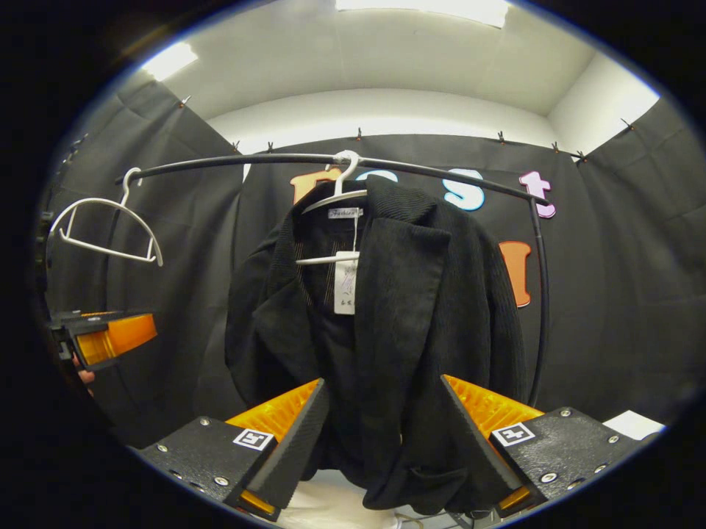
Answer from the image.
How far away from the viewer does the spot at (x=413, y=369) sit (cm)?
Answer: Maybe 18.4 centimeters.
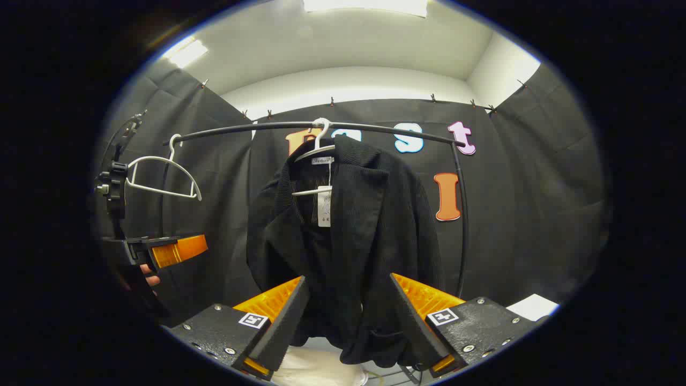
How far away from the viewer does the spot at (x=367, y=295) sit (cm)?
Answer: Maybe 23.1 centimeters.
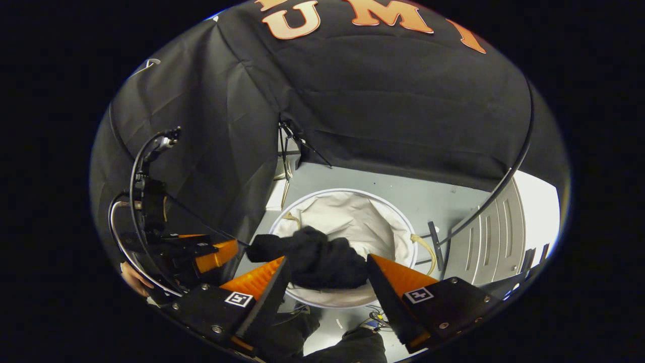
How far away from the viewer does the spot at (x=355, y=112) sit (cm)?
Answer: Maybe 76.7 centimeters.
